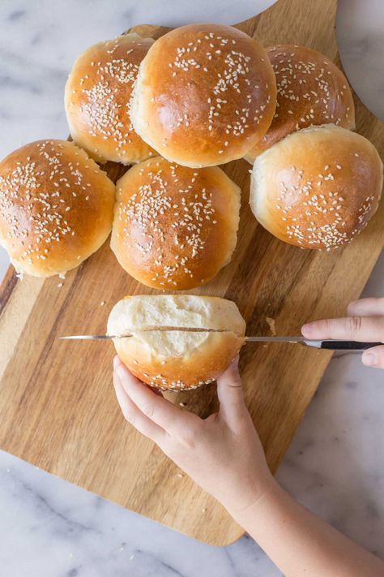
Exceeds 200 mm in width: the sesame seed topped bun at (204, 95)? No.
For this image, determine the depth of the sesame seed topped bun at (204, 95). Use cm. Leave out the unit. 53.0
